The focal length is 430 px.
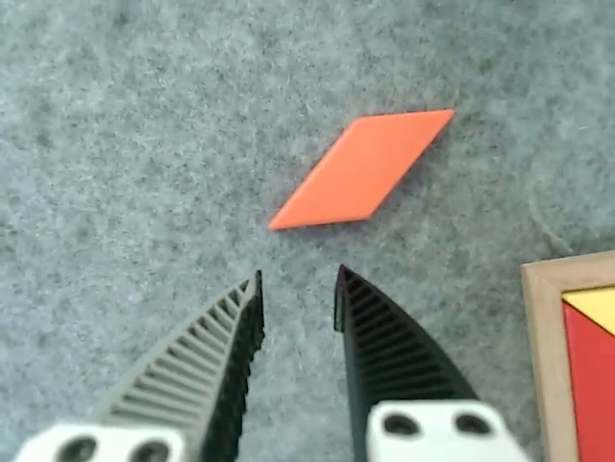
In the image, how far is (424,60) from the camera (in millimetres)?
156

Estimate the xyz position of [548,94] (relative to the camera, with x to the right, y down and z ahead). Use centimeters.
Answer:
(8.9, -5.1, 15.9)

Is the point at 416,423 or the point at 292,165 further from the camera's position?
the point at 292,165

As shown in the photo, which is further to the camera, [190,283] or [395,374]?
[190,283]

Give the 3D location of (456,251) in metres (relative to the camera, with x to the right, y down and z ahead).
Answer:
(0.057, 0.006, 0.163)

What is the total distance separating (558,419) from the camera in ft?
0.551

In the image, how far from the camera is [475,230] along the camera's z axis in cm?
16.3

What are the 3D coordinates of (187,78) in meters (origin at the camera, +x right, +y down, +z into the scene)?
(-0.041, -0.054, 0.151)

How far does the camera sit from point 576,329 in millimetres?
164

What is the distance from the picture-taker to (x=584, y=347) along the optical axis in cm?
16.5

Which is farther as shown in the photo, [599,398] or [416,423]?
[599,398]

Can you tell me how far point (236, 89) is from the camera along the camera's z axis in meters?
0.152

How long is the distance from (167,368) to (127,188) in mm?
78

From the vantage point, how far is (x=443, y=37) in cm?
15.6

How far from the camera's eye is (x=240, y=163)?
0.506ft

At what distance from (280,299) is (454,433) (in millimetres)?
97

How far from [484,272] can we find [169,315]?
0.118m

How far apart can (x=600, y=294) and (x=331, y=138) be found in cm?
11.7

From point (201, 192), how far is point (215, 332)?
62 mm

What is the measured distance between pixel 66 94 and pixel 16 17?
0.030 m

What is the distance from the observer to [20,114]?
0.483 ft
